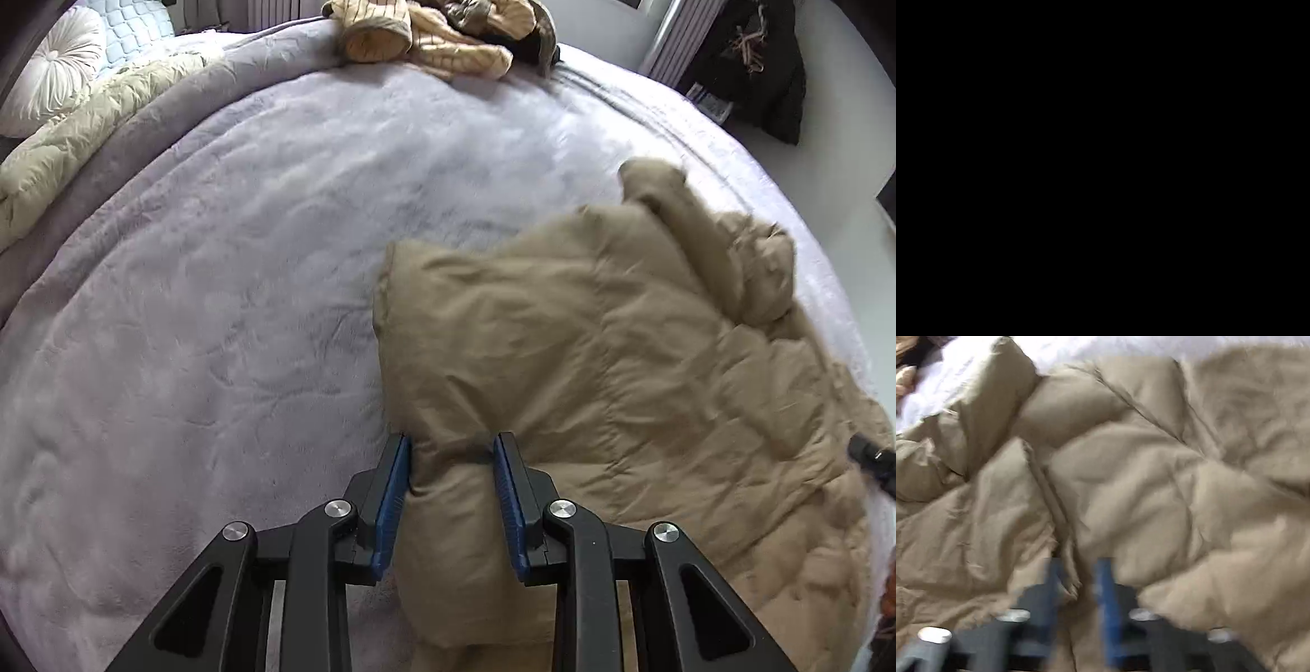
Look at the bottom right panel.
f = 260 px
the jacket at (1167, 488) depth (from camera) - 7 inches
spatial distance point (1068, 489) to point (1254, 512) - 5 inches
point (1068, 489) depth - 7 inches
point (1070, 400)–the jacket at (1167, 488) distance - 4 inches
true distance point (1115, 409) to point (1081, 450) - 2 inches
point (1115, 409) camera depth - 8 inches
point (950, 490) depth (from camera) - 9 inches
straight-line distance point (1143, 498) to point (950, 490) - 7 inches
